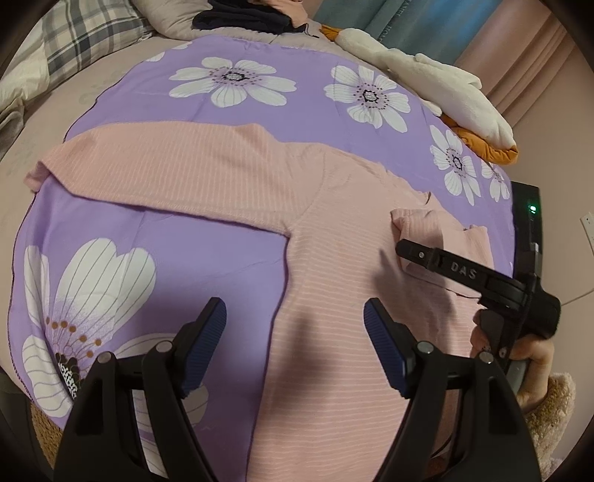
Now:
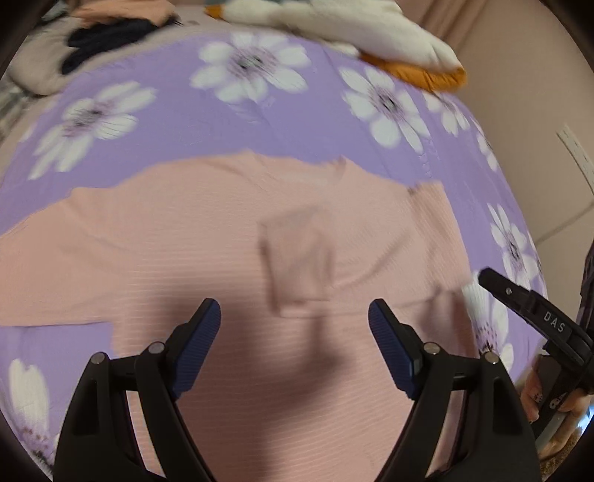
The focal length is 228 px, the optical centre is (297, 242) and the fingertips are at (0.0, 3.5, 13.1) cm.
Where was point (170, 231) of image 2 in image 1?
[335, 191]
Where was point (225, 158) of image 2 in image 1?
[365, 160]
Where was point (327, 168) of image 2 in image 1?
[422, 195]
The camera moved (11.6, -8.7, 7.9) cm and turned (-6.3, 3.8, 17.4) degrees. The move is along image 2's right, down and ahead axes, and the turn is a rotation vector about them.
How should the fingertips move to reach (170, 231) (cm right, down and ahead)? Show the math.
Same point in image 1: (335, 191)
Lens distortion: too large to triangulate
Depth ≈ 17.7 cm
Right of the camera ≈ -11.1 cm
Down from the camera ≈ -1.0 cm
From the fingertips = (right, down, depth) − fingertips = (-11.1, -1.0, 17.7) − (0.0, 3.5, 13.1) = (-11.1, -4.5, 4.6) cm
Would the fingertips close on that exact spot? no
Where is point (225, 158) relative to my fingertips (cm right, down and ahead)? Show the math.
Same point in image 1: (365, 160)
Lens distortion: too large to triangulate
Depth ≈ 22.9 cm
Right of the camera ≈ -7.9 cm
Down from the camera ≈ -9.3 cm
From the fingertips = (right, down, depth) − fingertips = (-7.9, -9.3, 22.9) − (0.0, 3.5, 13.1) = (-7.9, -12.8, 9.8) cm
Would the fingertips close on that exact spot? no
